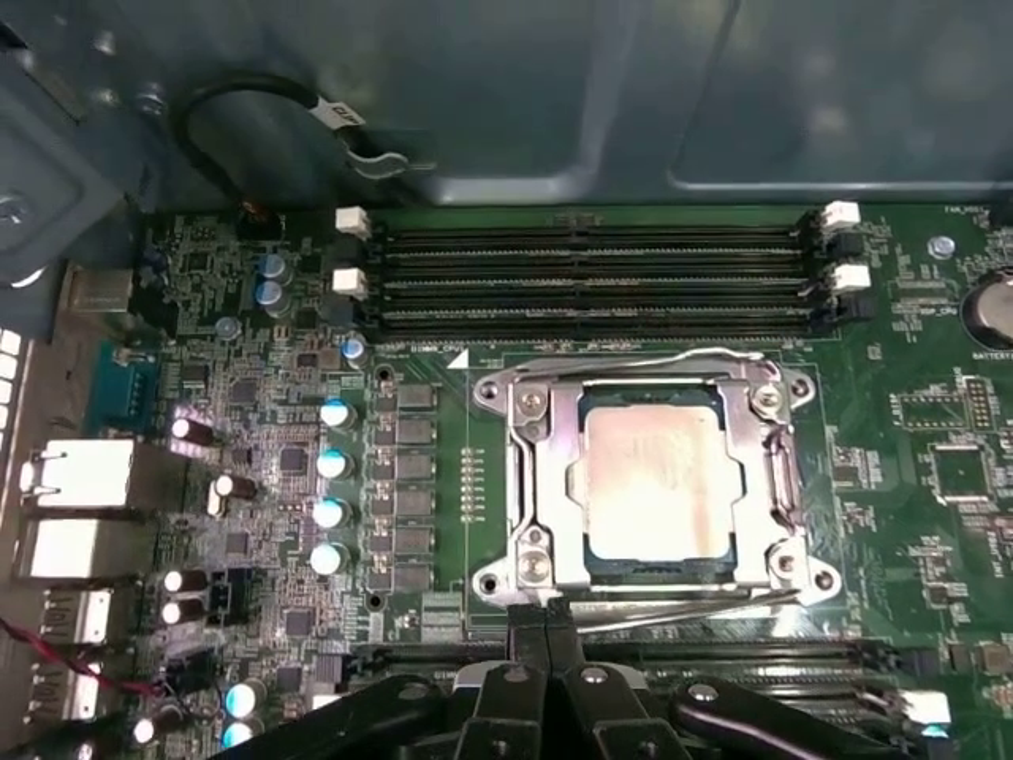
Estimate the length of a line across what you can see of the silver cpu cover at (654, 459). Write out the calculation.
Real size ≈ 6.9 cm
Edge pixels: (653, 359), (656, 598)
Size in the image = √((656 - 653)² + (598 - 359)²) = 239 px
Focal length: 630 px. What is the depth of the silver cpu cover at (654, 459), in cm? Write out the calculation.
Depth = focal length × real size / size in the image = 630 × 6.9 / 239 = 18.2 cm
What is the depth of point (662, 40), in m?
0.14
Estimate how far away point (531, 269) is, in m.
0.20
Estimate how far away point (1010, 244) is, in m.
0.20
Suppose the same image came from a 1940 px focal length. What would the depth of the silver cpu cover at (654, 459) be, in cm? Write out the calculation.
Depth = focal length × real size / size in the image = 1940 × 6.9 / 239 = 56.0 cm
